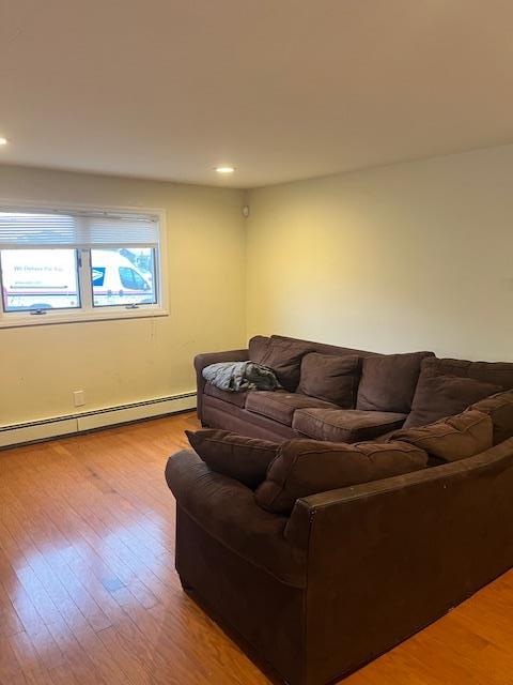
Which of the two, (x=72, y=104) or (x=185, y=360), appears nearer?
(x=72, y=104)

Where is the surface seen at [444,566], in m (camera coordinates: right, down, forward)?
(0.77, 0.92, 2.08)

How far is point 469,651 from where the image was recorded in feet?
6.64

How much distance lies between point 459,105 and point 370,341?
2.21 metres

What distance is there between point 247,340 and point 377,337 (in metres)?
1.82

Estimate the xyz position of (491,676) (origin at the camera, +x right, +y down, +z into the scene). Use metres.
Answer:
(0.88, 1.25, 1.90)

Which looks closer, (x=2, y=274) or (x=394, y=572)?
(x=394, y=572)

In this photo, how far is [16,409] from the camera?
4219mm

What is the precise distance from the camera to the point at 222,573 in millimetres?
2037

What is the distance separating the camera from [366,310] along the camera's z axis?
4.27 m

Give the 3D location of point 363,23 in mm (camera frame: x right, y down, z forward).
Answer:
(321, -953, 1521)

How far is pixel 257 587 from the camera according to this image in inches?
73.3

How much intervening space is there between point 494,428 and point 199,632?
1.67 m

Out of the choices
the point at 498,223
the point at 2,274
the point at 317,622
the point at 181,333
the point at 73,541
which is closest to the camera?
the point at 317,622

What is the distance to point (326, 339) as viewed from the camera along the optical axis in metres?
4.68

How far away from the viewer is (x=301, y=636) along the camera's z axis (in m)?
1.70

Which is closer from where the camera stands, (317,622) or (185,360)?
(317,622)

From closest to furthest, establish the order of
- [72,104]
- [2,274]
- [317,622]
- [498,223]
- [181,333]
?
[317,622]
[72,104]
[498,223]
[2,274]
[181,333]

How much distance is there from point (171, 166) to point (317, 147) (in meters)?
1.23

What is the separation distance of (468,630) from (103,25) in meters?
2.61

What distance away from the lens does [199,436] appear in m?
2.11

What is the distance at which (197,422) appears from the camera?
487 cm

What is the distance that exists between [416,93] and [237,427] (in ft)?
9.16
